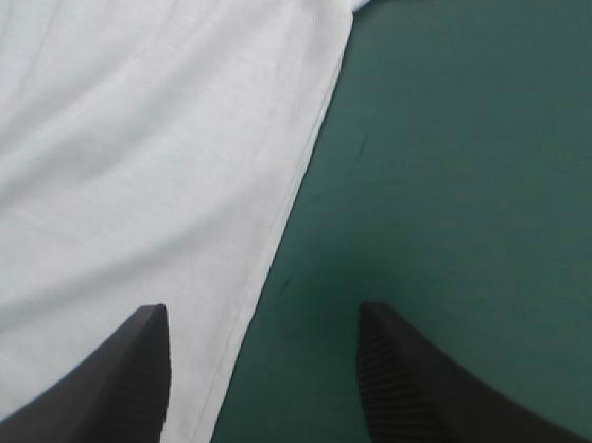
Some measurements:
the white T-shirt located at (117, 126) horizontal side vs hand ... left
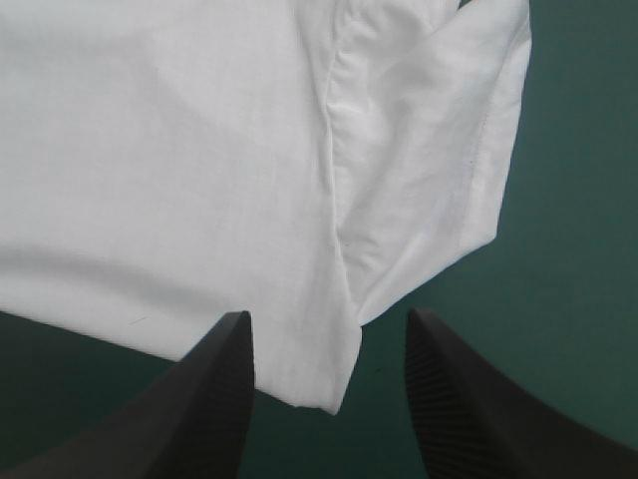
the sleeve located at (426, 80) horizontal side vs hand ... right
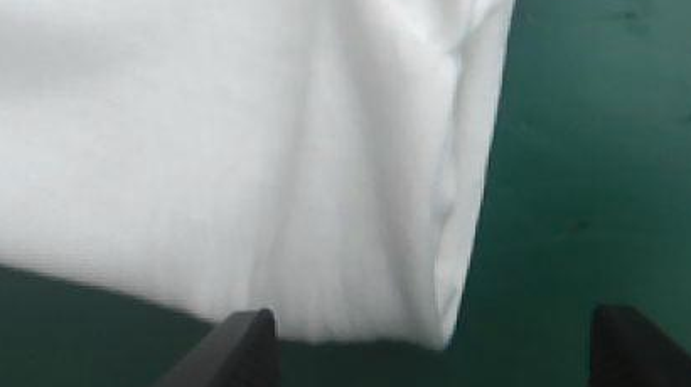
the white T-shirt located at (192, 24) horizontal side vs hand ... left
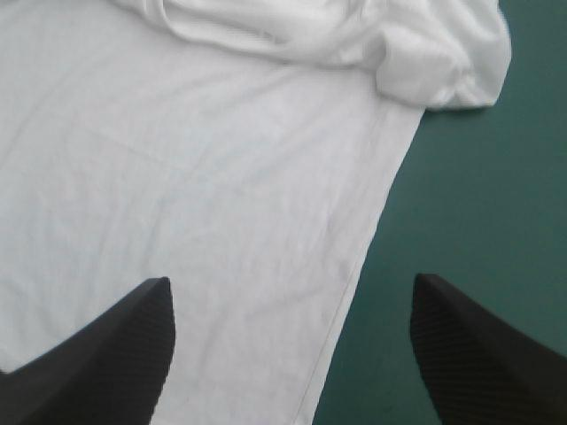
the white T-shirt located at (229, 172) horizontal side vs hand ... left
